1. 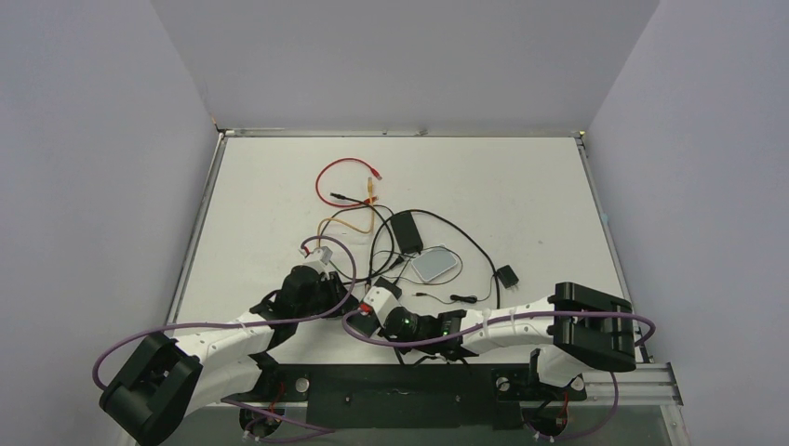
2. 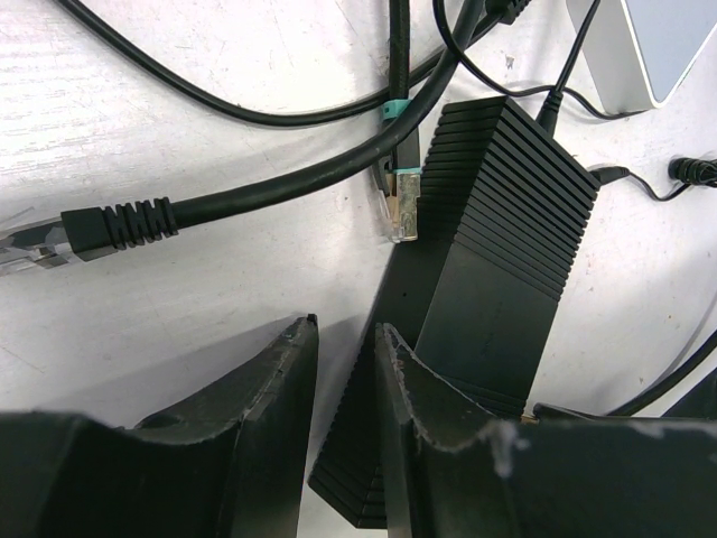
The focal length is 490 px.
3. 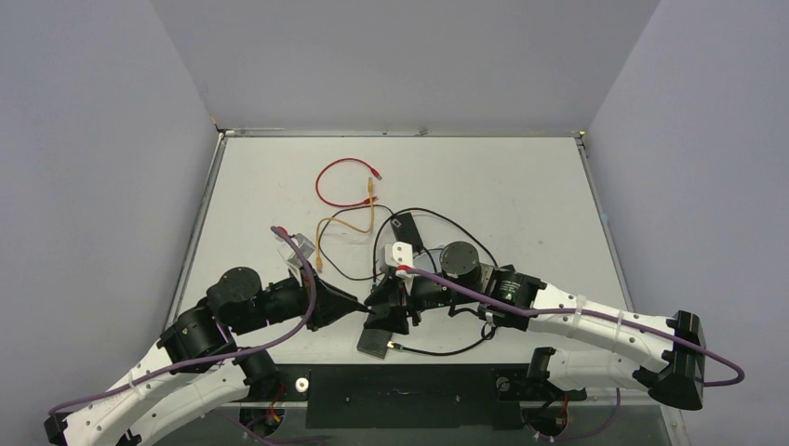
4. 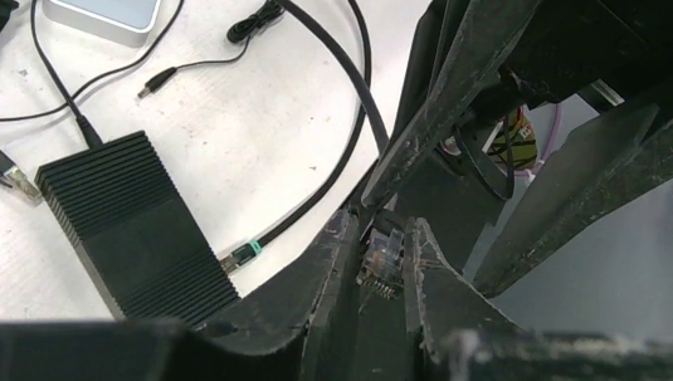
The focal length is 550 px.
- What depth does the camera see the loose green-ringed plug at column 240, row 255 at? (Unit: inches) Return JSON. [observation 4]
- {"value_in": 15.5}
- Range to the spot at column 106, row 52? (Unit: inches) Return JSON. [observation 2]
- {"value_in": 4.4}
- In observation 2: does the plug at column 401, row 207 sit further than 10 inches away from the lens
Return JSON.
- {"value": false}
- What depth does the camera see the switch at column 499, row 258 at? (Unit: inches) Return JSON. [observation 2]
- {"value_in": 6.4}
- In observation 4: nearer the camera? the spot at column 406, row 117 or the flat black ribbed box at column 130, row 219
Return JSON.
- {"value": "spot at column 406, row 117"}
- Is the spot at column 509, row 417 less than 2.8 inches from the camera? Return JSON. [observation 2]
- {"value": false}
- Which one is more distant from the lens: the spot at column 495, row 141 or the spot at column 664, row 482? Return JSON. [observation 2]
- {"value": "spot at column 495, row 141"}
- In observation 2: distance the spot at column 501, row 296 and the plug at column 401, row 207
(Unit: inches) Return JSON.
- {"value_in": 1.8}
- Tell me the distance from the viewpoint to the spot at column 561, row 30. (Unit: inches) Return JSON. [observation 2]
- {"value_in": 8.1}
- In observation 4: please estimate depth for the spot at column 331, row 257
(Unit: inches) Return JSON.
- {"value_in": 4.4}
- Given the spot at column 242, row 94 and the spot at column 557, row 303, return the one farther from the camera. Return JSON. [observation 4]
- {"value": "spot at column 557, row 303"}
